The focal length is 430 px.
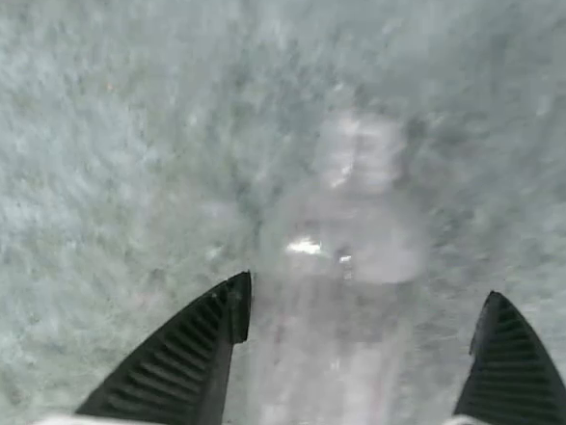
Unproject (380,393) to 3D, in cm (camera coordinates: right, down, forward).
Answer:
(3.4, 6.3, 14.9)

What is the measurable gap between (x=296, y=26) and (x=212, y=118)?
0.032 metres

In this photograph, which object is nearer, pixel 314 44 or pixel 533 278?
pixel 314 44

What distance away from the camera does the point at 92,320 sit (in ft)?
0.457

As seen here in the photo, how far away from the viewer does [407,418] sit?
153 millimetres

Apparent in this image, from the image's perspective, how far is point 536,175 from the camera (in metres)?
0.123

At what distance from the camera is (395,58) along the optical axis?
0.112 m

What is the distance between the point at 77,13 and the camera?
4.36 inches

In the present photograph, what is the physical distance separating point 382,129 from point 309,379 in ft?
0.283

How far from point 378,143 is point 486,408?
0.069 metres

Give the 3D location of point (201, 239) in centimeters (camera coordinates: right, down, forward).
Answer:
(-2.4, 0.8, 13.0)

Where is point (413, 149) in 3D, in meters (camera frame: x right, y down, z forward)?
(0.036, -0.017, 0.120)

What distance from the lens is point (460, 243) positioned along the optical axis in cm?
13.0

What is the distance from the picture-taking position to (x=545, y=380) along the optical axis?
8.8 cm

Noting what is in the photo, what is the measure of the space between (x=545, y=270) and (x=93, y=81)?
142 millimetres

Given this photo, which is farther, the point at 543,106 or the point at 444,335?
the point at 444,335

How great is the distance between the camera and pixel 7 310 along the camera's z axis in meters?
0.139

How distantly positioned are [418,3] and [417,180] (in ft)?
0.150

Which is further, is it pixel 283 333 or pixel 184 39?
pixel 283 333

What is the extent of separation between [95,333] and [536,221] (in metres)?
0.141

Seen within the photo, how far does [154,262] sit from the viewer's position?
0.133m
